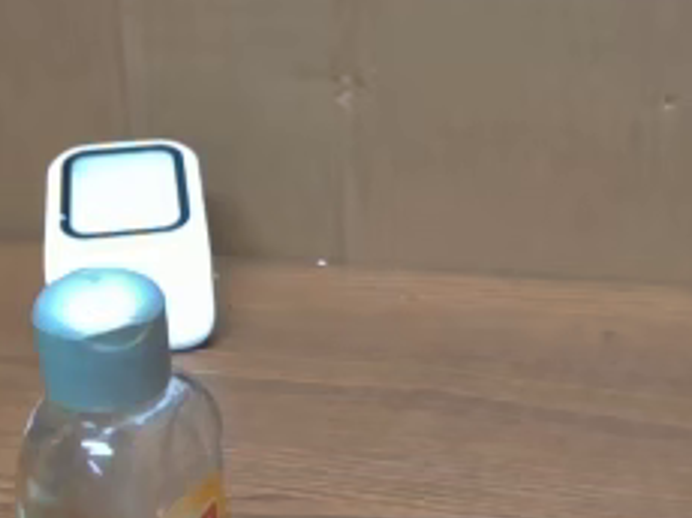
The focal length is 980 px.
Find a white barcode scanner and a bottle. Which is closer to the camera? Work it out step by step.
White barcode scanner: pixel (124, 185), depth ≈ 57.1 cm
Bottle: pixel (124, 501), depth ≈ 23.5 cm
Compare the depths: 23.5 < 57.1
Closer: bottle
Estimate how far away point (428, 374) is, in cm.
51.7
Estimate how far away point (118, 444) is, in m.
0.234
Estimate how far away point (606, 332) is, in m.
0.553
